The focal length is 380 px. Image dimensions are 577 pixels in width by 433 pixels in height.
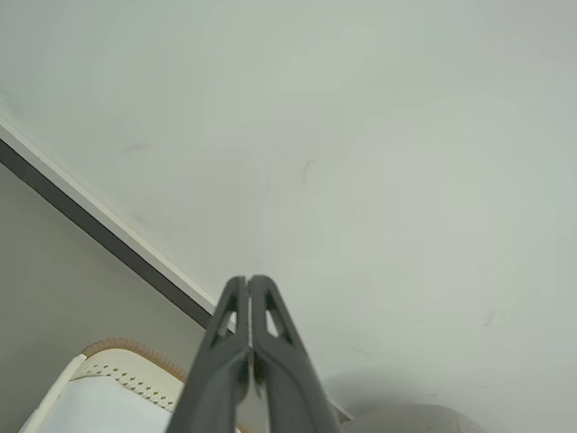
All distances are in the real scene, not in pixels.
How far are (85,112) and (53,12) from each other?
13.4cm

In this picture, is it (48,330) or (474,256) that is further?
(474,256)

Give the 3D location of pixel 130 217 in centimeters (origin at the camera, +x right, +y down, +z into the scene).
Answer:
(-27.8, 0.0, 65.1)

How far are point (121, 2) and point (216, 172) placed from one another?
10.09 inches

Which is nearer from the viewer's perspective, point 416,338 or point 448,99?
point 448,99

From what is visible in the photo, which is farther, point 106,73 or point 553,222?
point 553,222

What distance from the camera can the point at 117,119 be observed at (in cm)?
57.0

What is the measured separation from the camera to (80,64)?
53.4 centimetres

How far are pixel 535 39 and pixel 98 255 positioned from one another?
2.339ft

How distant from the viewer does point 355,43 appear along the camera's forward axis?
51.3 cm

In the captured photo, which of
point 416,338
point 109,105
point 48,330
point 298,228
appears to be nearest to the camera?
point 48,330

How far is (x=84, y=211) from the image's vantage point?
0.65 m

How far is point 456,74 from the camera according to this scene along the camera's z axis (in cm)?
52.5

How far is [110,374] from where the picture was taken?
1.482 ft

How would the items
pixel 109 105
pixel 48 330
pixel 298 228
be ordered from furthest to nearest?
pixel 298 228, pixel 109 105, pixel 48 330

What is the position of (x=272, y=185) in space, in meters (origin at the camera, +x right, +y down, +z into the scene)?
(-0.025, -0.047, 0.609)

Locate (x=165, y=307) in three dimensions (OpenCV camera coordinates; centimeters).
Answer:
(-23.9, 17.7, 71.4)

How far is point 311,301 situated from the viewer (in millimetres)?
714

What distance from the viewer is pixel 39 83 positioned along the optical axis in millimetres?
548

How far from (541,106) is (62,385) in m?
0.65

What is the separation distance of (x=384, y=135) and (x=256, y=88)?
0.621 ft

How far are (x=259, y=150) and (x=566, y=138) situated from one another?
41.1cm

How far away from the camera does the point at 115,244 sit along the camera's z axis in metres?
0.68
